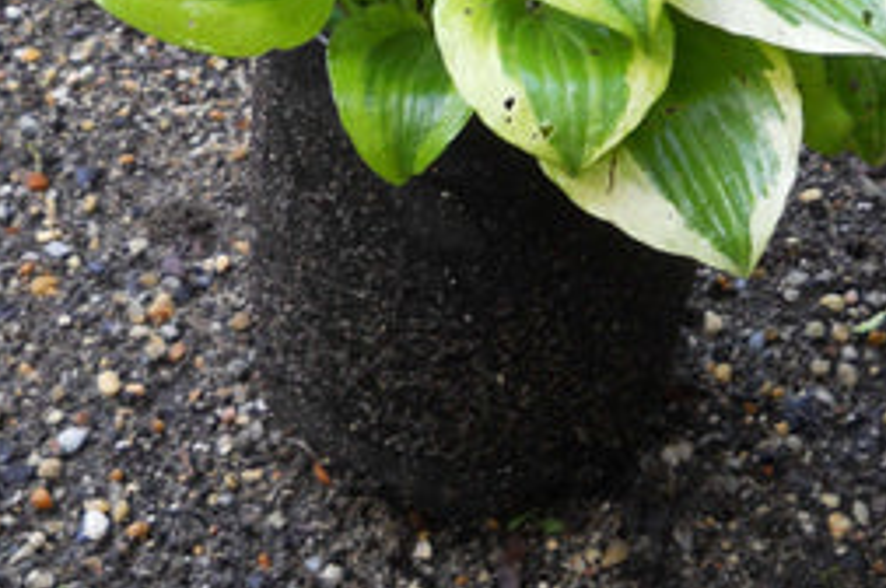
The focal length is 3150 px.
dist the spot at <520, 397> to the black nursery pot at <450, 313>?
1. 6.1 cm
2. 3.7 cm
1

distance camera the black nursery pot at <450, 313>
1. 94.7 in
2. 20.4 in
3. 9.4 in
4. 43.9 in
4

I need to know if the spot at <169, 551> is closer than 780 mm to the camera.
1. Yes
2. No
2

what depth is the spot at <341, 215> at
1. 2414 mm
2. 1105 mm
2

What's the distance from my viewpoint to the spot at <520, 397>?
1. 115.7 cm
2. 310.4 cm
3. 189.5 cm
1

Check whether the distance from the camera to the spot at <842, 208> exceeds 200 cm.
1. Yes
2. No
2

